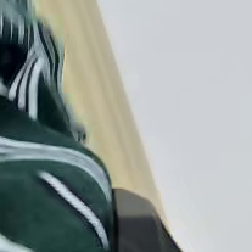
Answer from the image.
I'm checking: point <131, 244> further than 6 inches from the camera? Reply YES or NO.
NO
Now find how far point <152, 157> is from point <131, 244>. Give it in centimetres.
Around 61.1 centimetres, point to point.
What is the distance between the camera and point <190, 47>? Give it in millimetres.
The depth is 660 millimetres.
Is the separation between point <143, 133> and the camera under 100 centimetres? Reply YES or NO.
YES
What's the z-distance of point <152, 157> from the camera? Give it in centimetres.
It's about 67.5 centimetres away.
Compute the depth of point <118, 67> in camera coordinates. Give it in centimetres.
Roughly 67.4 centimetres.
